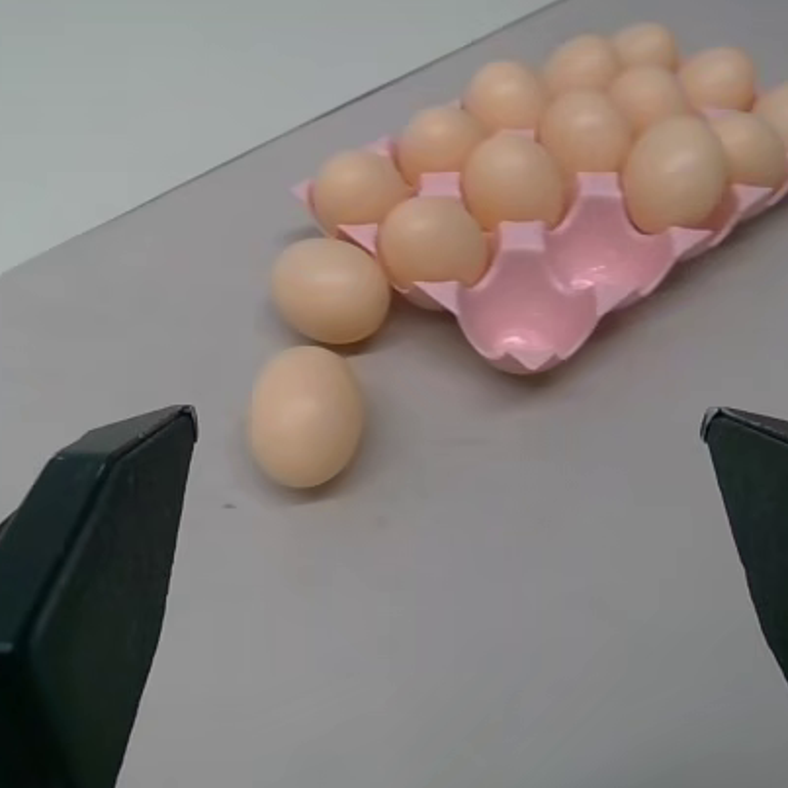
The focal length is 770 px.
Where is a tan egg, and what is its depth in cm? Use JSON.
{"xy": [509, 180], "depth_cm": 29.7}
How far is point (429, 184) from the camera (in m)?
0.314
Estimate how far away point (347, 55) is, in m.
0.451
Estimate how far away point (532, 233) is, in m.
0.291
